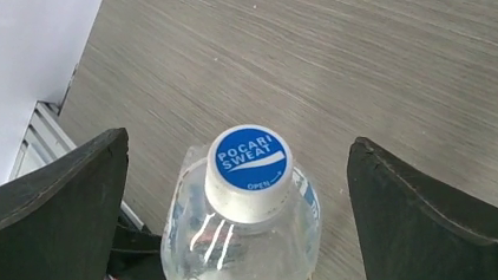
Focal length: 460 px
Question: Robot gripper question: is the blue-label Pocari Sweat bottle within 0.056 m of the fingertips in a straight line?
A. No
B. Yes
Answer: B.

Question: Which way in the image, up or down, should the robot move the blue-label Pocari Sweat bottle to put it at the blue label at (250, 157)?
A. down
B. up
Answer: B.

